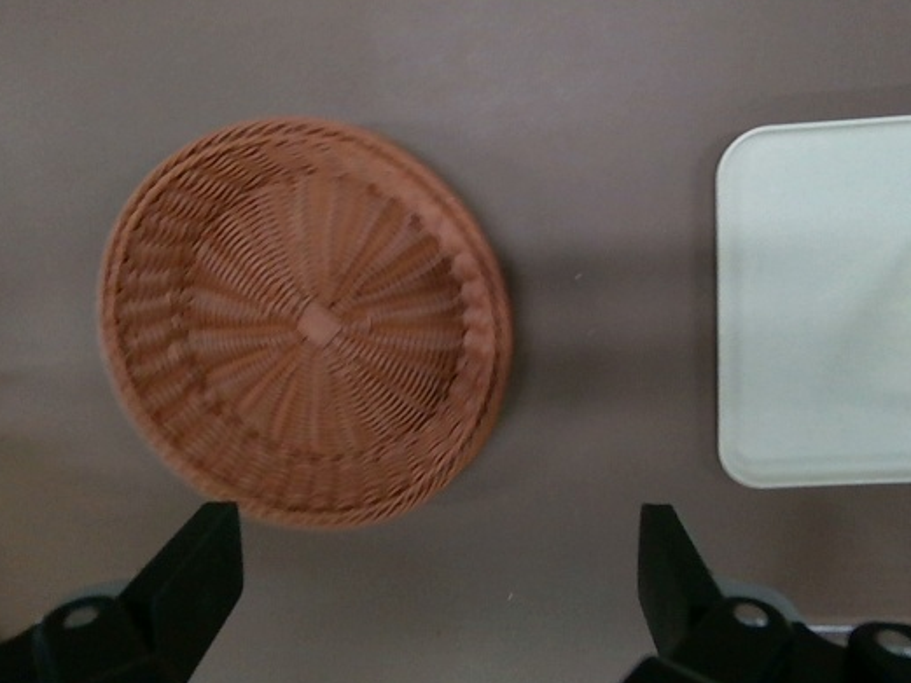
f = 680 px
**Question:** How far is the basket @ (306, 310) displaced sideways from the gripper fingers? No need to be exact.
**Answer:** Just about 5 in left.

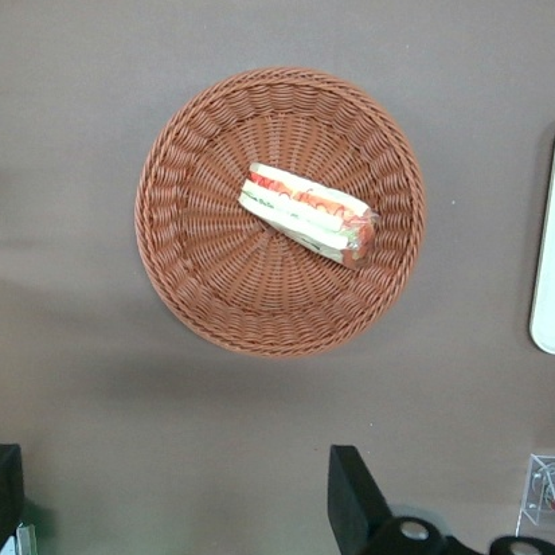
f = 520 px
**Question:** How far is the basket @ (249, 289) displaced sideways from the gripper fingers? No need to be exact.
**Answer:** Just about 2 in right.

